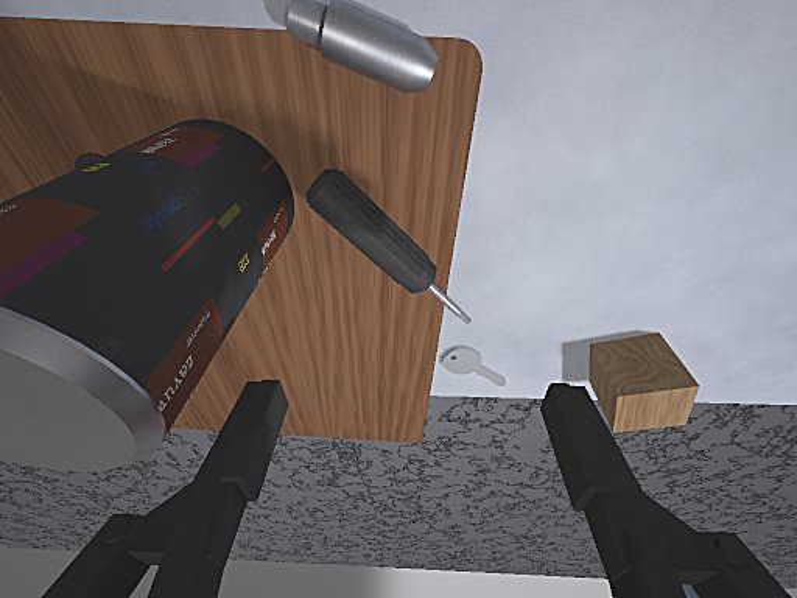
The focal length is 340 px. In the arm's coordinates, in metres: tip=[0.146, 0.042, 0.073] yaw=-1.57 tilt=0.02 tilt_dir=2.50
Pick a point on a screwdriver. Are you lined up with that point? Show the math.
Screwdriver: at (375, 234)
Spot straight below the gripper: (415, 233)
Gap right in the image ≈ -0.018 m
Gap up in the image ≈ 0.011 m
Image right, in the arm's axes = (cos(yaw), sin(yaw)) = (cos(-1.57), sin(-1.57)) = (0.001, -1.000)
Image up, in the arm's axes = (-sin(yaw), cos(yaw)) = (1.000, 0.001)
Move = gap right × image right + gap up × image up = -0.018 × (0.001, -1.000) + 0.011 × (1.000, 0.001) = (0.011, 0.018) m
Target = tip + move = (0.146, 0.042) + (0.011, 0.018) = (0.157, 0.060) m
Distance to move = √(0.011² + 0.018²) = 0.021 m
Lined up (within 0.02 m)? 0.021 ≥ 0.02, so no
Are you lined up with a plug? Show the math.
Plug: at (363, 42)
Spot straight below the gripper: (415, 233)
Gap right in the image ≈ -0.017 m
Gap up in the image ≈ 0.081 m
Image right, in the arm's axes = (cos(yaw), sin(yaw)) = (cos(-1.57), sin(-1.57)) = (0.001, -1.000)
Image up, in the arm's axes = (-sin(yaw), cos(yaw)) = (1.000, 0.001)
Move = gap right × image right + gap up × image up = -0.017 × (0.001, -1.000) + 0.081 × (1.000, 0.001) = (0.081, 0.017) m
Target = tip + move = (0.146, 0.042) + (0.081, 0.017) = (0.227, 0.059) m
Distance to move = √(0.081² + 0.017²) = 0.083 m
Lined up (within 0.02 m)? 0.083 ≥ 0.02, so no
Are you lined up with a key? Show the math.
Key: at (469, 363)
Spot straight below the gripper: (415, 233)
Gap right in the image ≈ 0.039 m
Gap up in the image ≈ -0.100 m
Image right, in the arm's axes = (cos(yaw), sin(yaw)) = (cos(-1.57), sin(-1.57)) = (0.001, -1.000)
Image up, in the arm's axes = (-sin(yaw), cos(yaw)) = (1.000, 0.001)
Move = gap right × image right + gap up × image up = 0.039 × (0.001, -1.000) + (-0.100) × (1.000, 0.001) = (-0.100, -0.039) m
Target = tip + move = (0.146, 0.042) + (-0.100, -0.039) = (0.046, 0.003) m
Distance to move = √((-0.100)² + (-0.039)²) = 0.107 m
Lined up (within 0.02 m)? 0.107 ≥ 0.02, so no
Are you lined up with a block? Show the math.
Block: at (640, 383)
Spot straight below the gripper: (415, 233)
Gap right in the image ≈ 0.130 m
Gap up in the image ≈ -0.078 m
Image right, in the arm's axes = (cos(yaw), sin(yaw)) = (cos(-1.57), sin(-1.57)) = (0.001, -1.000)
Image up, in the arm's axes = (-sin(yaw), cos(yaw)) = (1.000, 0.001)
Move = gap right × image right + gap up × image up = 0.130 × (0.001, -1.000) + (-0.078) × (1.000, 0.001) = (-0.078, -0.130) m
Target = tip + move = (0.146, 0.042) + (-0.078, -0.130) = (0.068, -0.088) m
Distance to move = √((-0.078)² + (-0.130)²) = 0.152 m
Lined up (within 0.02 m)? 0.152 ≥ 0.02, so no
